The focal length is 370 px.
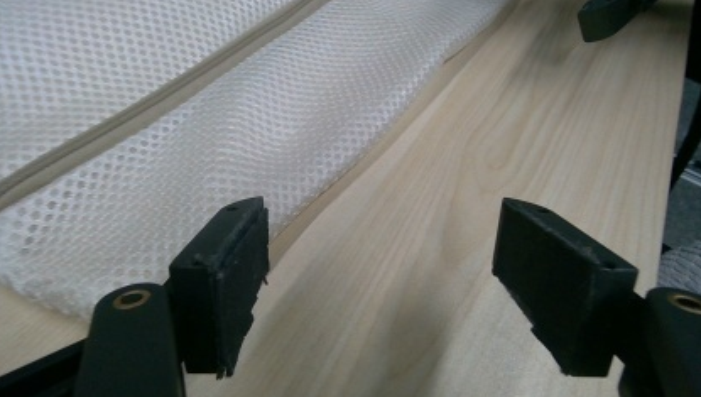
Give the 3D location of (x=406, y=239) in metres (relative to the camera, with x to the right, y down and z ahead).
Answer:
(0.020, 0.015, 0.134)

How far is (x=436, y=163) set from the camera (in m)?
0.16

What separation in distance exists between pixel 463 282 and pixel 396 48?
0.13 metres

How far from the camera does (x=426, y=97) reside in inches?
7.01

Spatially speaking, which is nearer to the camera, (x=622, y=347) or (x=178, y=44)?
(x=622, y=347)

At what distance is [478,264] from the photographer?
0.13m

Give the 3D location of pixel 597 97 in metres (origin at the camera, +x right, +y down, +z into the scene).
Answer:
(0.131, -0.054, 0.193)

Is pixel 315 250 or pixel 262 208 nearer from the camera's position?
pixel 262 208

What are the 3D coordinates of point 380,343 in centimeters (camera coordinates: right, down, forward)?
(0.9, 4.5, 11.3)

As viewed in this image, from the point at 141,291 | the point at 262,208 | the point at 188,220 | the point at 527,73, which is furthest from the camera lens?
the point at 527,73

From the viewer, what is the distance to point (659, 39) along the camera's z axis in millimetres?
232

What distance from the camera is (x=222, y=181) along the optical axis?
139 mm

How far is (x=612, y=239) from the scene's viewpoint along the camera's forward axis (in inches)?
5.67

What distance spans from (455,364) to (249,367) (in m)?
0.06

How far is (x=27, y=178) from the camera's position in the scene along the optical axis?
132mm

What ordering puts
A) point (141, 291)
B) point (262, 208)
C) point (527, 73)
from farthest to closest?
point (527, 73) → point (262, 208) → point (141, 291)

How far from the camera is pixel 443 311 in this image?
0.12 metres

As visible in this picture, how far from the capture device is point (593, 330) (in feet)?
0.21

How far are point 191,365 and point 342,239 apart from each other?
0.240 feet

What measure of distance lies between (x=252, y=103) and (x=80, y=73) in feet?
0.25

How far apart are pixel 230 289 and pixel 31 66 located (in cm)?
16.5

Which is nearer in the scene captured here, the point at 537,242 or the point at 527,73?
the point at 537,242

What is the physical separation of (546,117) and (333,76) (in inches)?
4.20
